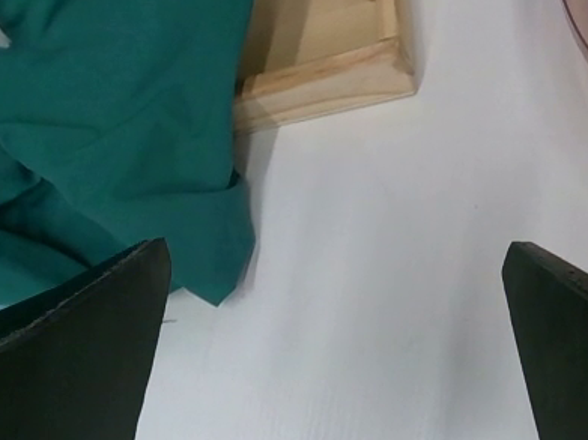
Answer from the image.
> Distance of the surface at 45,422 from the lens (mm)?
92
> Need the farther of the surface at 128,428 and the surface at 54,116 from the camera.
surface at 54,116
> Roughly how far is the surface at 8,389 from the surface at 45,422 in the actual scene (mm)?
13
> Estimate the camera's range to the surface at 8,389. [mm]
82
> Between the surface at 426,179 and the surface at 521,323, what's closest to the camera?
surface at 521,323
> Can you tell how far the surface at 116,415 is from the camera (mm)?
119
> Work out how far the surface at 426,179 is from the surface at 128,428. [mm]
334
